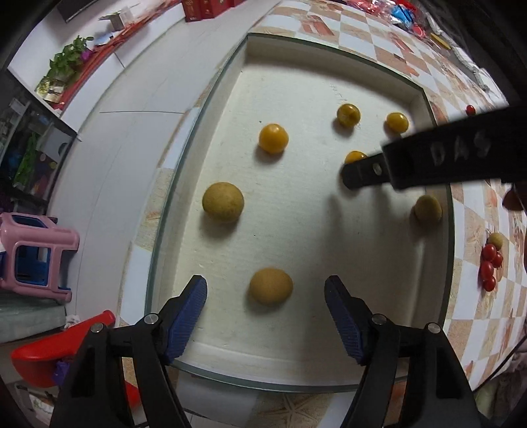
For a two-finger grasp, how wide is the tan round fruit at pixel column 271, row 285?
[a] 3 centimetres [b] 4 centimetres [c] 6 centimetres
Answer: [a] 3 centimetres
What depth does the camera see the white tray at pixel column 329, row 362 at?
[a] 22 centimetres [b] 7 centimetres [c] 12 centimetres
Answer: [c] 12 centimetres
